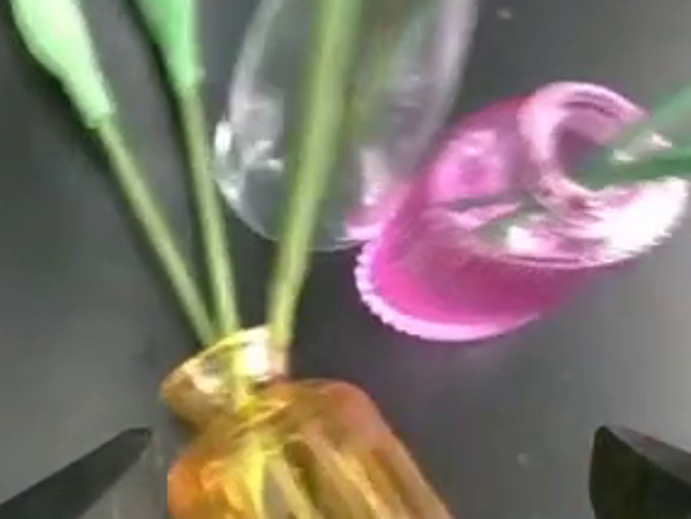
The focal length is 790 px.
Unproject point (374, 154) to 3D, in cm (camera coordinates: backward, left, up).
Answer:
(-21.0, -0.7, 2.7)

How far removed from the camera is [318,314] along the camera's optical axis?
0.229 m

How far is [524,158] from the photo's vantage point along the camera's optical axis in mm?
171

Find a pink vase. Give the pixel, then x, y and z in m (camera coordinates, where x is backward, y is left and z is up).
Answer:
(512, 217), at (-0.176, -0.037, 0.009)

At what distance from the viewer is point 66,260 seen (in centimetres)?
21.8

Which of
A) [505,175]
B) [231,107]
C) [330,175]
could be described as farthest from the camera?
[231,107]

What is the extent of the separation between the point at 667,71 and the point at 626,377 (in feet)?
0.383

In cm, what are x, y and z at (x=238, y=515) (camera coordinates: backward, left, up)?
(-16.0, 2.2, -5.3)

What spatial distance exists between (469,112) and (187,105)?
9.1cm

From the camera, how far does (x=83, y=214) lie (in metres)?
0.223

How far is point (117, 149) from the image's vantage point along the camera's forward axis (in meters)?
0.233

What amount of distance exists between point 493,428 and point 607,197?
8.5 cm

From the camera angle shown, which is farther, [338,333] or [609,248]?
[338,333]

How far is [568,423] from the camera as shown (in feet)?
0.773

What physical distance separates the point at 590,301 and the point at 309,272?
0.297 feet

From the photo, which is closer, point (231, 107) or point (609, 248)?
point (609, 248)

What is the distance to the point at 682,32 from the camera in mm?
300

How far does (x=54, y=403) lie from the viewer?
20.3 cm
